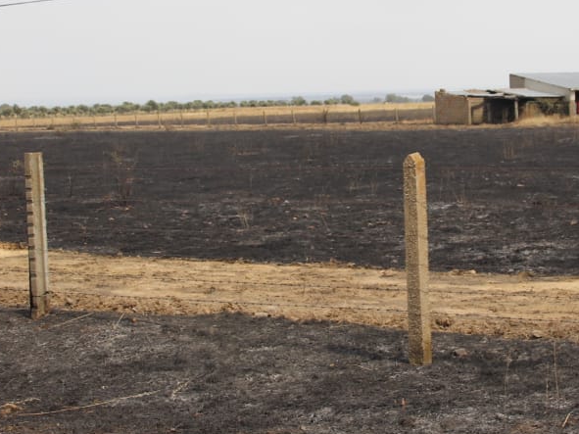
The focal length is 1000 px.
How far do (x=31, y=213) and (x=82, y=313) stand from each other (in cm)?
122

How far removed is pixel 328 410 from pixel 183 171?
95.3 ft

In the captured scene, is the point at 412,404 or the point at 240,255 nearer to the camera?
the point at 412,404

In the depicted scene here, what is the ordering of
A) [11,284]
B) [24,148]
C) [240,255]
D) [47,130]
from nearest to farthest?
[11,284], [240,255], [24,148], [47,130]

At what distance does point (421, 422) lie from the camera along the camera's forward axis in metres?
7.15

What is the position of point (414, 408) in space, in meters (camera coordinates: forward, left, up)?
(7.48, -0.95, -1.43)

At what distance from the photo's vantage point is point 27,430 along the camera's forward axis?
758 centimetres

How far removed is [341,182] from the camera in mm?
29749

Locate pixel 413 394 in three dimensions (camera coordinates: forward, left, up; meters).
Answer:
(7.80, -0.98, -1.38)

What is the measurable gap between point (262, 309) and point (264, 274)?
3.32 metres

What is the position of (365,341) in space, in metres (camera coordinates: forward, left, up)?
(9.51, -0.74, -1.18)

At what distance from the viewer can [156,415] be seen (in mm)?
7741

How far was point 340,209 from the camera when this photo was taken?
23520 millimetres

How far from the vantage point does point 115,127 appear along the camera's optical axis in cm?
7972

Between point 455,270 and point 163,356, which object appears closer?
point 163,356

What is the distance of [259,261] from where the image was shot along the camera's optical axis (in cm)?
1717

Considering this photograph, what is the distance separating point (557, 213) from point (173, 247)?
8.14 metres

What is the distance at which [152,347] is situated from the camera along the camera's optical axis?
31.8ft

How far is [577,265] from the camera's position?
15363mm

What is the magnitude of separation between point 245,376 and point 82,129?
70.2 meters

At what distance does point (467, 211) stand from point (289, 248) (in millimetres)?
5450

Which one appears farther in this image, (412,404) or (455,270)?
(455,270)

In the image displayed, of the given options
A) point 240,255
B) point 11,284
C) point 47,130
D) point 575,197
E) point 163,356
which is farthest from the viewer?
point 47,130
